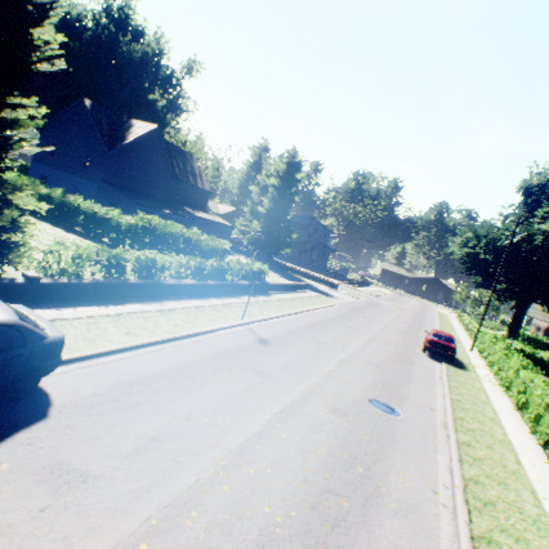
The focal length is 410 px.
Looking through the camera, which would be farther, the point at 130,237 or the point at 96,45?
the point at 96,45

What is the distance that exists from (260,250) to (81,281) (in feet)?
133

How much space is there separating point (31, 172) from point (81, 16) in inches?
998

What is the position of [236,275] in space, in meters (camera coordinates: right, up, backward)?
(-2.55, 0.04, -26.57)

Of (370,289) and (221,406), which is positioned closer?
(221,406)

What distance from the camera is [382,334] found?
3043 centimetres

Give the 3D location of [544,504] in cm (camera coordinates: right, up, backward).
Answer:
(675, -575, -1161)

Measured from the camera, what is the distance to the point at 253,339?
1734cm

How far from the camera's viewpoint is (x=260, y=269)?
29.9m

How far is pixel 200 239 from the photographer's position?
25925 millimetres

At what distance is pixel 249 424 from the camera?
10.0 metres

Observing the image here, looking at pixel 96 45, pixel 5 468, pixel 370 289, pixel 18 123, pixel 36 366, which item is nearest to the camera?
pixel 5 468

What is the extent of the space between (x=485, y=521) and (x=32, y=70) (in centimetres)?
1495

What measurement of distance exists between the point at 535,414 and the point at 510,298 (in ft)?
133

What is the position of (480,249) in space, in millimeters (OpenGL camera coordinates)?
(24819, 3320, -52581)

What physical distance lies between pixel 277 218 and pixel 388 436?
43536 millimetres

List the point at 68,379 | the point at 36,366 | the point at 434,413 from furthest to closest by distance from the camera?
the point at 434,413
the point at 68,379
the point at 36,366

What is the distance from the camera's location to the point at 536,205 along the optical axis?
52.3 m

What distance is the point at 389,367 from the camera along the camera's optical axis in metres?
21.0

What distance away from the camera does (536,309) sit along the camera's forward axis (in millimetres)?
71640

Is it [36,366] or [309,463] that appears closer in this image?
[36,366]

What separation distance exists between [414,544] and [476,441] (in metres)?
7.64

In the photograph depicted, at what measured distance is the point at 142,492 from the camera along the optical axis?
21.6 ft
